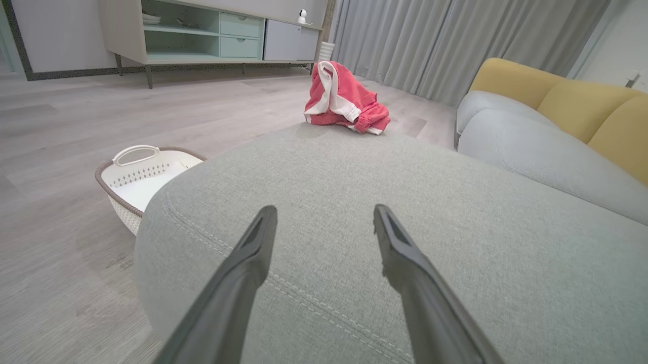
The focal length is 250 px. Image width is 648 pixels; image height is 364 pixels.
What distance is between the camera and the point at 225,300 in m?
0.06

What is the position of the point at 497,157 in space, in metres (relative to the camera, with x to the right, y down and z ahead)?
(0.516, -0.106, 0.721)

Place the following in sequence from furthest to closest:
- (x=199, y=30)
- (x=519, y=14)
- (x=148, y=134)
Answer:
(x=519, y=14), (x=199, y=30), (x=148, y=134)

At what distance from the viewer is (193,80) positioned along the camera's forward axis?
6.047 ft

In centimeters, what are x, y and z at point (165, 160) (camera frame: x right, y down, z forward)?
(-46.2, -9.7, 71.3)

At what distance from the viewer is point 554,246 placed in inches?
10.71

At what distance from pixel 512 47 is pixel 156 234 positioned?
13.149 feet

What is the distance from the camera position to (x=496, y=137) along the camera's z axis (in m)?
0.90

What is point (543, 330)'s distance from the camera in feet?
0.64

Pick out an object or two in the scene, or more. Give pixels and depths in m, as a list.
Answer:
- garment [345,99]: 0.466 m

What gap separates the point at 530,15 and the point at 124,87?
4006mm

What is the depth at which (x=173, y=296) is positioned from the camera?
253mm

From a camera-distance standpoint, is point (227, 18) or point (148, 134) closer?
point (148, 134)

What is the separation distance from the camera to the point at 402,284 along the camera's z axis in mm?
79

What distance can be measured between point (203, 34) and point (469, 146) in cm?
178.7

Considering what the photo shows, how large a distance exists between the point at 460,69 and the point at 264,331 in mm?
3933

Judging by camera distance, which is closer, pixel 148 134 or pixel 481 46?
pixel 148 134

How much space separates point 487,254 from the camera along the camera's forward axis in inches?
9.73
